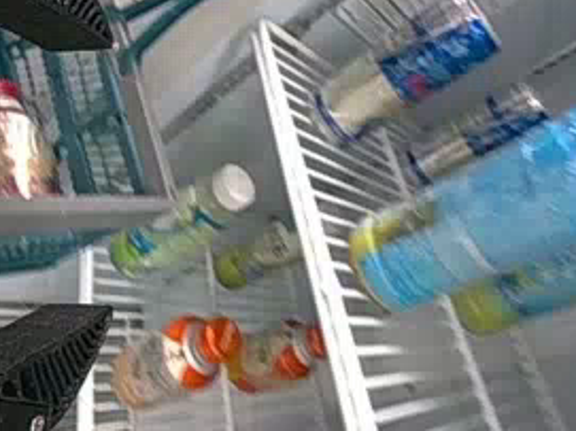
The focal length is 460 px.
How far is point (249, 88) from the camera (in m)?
0.457
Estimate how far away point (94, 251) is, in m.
0.505
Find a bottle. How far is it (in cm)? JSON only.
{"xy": [164, 366], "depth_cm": 38.9}
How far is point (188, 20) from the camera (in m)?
0.384
